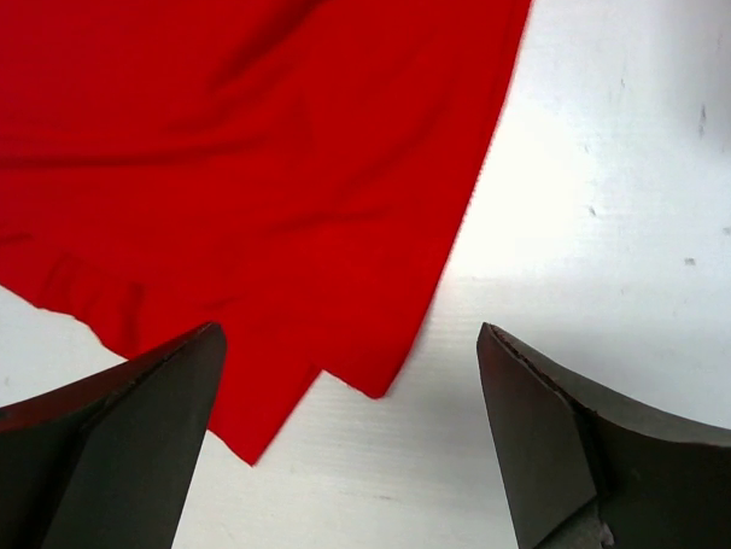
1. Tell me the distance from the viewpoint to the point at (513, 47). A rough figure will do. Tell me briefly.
25 cm or so.
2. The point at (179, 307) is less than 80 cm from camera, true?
yes
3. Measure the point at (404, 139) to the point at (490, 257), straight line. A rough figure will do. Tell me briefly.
They're about 8 cm apart.
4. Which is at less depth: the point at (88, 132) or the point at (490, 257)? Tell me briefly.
It's the point at (490, 257).
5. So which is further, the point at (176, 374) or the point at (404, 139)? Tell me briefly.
The point at (404, 139) sits farther back.
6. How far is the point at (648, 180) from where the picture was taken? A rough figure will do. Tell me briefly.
I'd say 23 cm.
